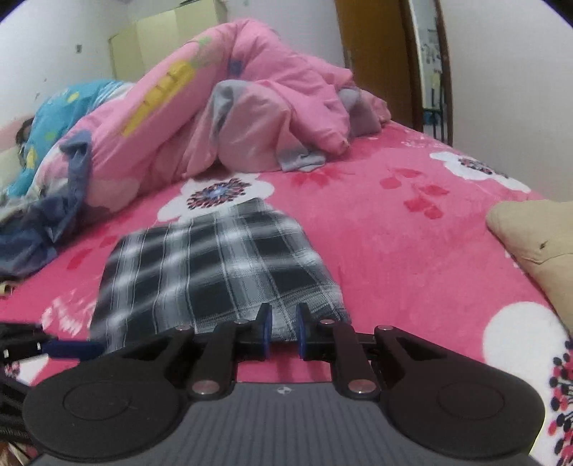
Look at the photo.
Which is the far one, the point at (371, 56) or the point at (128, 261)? The point at (371, 56)
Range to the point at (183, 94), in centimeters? Roughly 54.1 cm
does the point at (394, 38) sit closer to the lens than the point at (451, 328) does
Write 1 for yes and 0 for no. 0
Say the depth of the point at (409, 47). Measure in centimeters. Roughly 180.0 cm
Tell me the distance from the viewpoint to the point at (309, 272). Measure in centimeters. Roughly 21.3 cm
